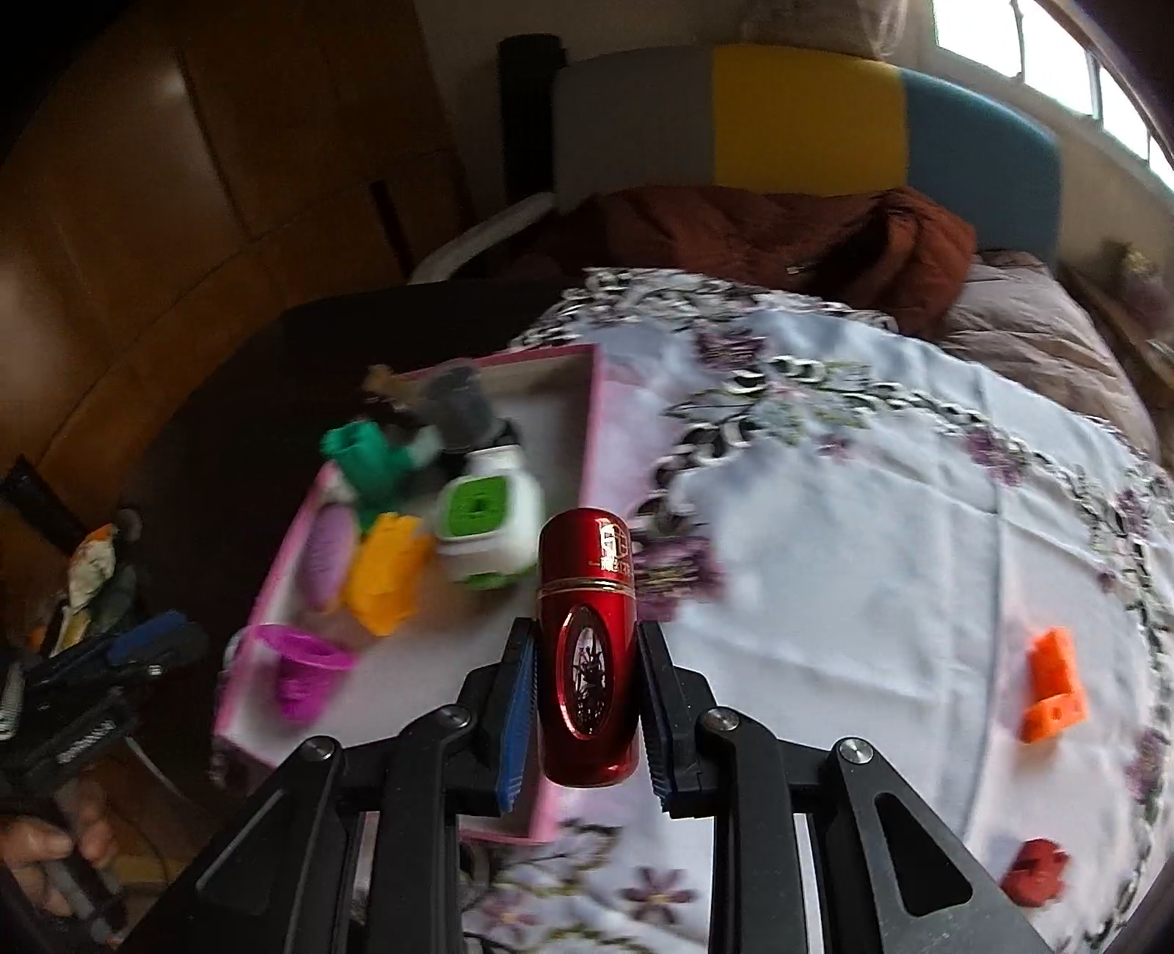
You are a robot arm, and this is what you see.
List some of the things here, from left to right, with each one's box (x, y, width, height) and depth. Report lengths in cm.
pink shallow box: [214, 345, 386, 497], 31.5 cm
purple oval object: [256, 624, 102, 100], 18.6 cm
purple oval object: [297, 504, 62, 108], 23.0 cm
green plastic object: [321, 420, 94, 110], 25.6 cm
yellow plastic object: [343, 513, 90, 124], 20.6 cm
white and green toy: [434, 445, 110, 145], 20.0 cm
green plastic object: [445, 476, 63, 61], 20.6 cm
brown blanket: [514, 186, 462, 152], 40.1 cm

